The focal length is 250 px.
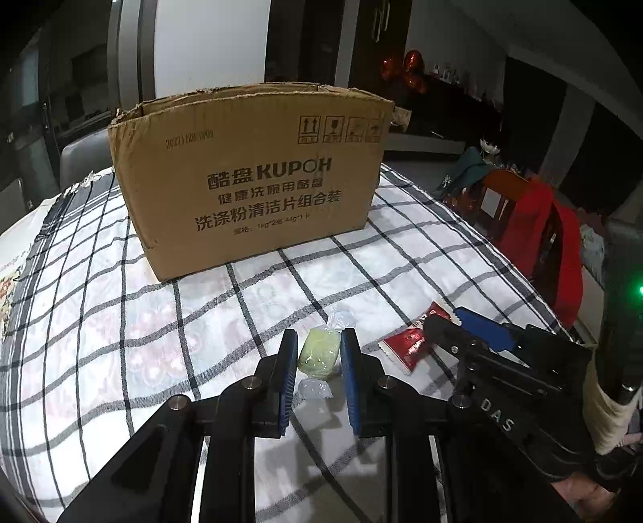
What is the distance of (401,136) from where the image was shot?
217.6 centimetres

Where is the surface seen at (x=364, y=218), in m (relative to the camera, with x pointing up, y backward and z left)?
(0.062, -0.272, -0.052)

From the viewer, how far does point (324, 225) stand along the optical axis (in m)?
0.251

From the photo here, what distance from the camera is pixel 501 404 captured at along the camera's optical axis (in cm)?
7.0

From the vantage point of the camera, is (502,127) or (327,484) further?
(502,127)

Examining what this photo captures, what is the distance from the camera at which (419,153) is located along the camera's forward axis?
2.489m

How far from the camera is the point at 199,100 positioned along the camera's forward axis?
0.206m

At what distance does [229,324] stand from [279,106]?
16.7cm

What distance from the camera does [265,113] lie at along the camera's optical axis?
0.141 m

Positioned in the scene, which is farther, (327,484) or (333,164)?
(333,164)

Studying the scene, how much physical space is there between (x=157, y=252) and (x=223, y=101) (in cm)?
13.0

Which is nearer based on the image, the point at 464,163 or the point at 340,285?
the point at 340,285

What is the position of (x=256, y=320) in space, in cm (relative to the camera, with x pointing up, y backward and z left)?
(-3.7, -19.0, 4.9)

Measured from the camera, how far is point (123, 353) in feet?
0.488

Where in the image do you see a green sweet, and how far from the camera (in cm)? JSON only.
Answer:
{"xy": [318, 354], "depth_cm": 11.5}

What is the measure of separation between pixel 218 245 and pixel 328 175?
11.4 cm

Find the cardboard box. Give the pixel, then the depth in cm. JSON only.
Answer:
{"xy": [257, 177], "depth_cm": 17.6}

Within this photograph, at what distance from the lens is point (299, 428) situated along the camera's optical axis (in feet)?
0.448

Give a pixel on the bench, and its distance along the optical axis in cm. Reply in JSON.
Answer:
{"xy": [121, 322], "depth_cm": 16.7}

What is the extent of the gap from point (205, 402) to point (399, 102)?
115.12 inches
